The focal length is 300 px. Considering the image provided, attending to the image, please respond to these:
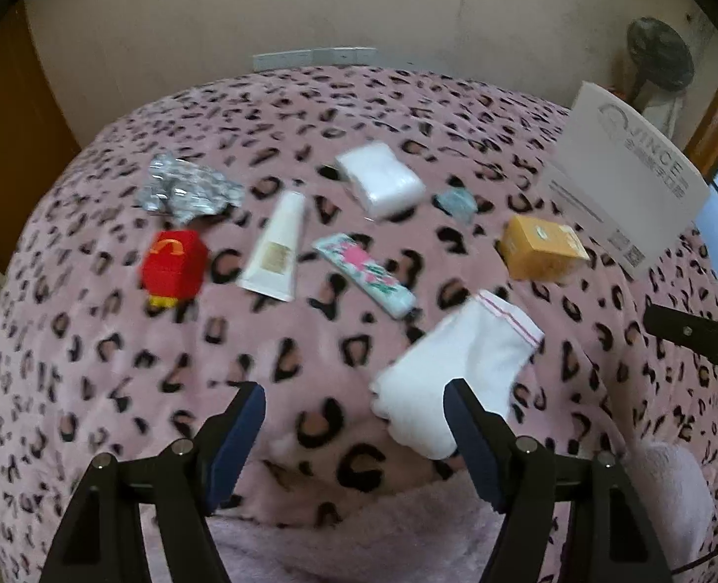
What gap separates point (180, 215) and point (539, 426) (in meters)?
0.37

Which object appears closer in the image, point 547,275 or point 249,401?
point 249,401

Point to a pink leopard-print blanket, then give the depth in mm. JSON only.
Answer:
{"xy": [314, 122], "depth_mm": 384}

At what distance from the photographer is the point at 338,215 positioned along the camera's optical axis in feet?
0.97

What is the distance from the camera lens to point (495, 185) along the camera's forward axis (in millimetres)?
331

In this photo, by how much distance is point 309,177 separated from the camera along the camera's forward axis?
32.0cm

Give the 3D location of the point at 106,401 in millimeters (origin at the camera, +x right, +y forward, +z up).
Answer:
(-230, 192, -97)

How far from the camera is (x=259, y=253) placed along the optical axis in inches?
9.64

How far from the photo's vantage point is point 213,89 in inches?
19.42

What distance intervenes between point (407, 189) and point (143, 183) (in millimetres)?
338

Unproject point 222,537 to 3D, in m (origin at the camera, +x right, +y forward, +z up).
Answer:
(-0.092, 0.139, -0.165)

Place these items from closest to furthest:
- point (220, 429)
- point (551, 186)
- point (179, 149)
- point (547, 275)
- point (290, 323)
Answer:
point (220, 429)
point (290, 323)
point (547, 275)
point (551, 186)
point (179, 149)

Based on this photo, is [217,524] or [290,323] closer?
[217,524]

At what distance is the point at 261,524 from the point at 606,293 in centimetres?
41.0

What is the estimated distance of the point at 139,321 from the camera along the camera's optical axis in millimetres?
229

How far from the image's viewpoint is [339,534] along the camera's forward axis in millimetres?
148

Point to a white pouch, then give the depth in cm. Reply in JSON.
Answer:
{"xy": [455, 369], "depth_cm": 18.9}

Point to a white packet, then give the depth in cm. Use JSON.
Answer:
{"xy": [381, 179], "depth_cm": 28.0}

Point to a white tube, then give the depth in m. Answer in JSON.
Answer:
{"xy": [277, 248], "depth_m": 0.251}

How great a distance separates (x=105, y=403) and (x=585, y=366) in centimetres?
45.0

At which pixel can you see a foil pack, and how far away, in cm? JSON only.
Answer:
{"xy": [186, 194], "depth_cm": 26.3}

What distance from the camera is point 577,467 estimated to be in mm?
58

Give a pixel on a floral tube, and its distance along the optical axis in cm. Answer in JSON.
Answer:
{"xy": [364, 275], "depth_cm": 24.9}
